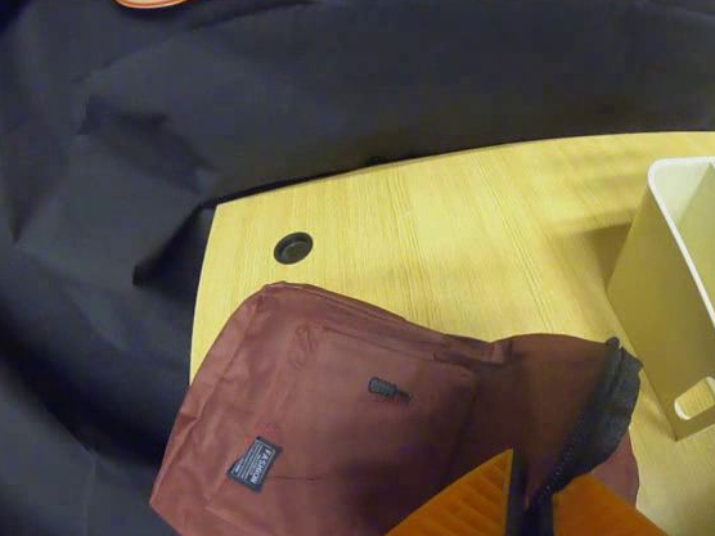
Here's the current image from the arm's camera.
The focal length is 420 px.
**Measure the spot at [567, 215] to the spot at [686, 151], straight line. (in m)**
Looks like 0.333 meters.

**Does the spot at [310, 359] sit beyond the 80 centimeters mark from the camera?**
no

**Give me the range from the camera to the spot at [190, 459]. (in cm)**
Approximately 30.2 centimeters.

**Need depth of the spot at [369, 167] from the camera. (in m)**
I'd estimate 0.663 meters.

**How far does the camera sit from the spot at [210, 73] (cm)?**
42.5 centimeters.

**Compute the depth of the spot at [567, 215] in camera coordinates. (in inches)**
The depth is 20.0 inches.

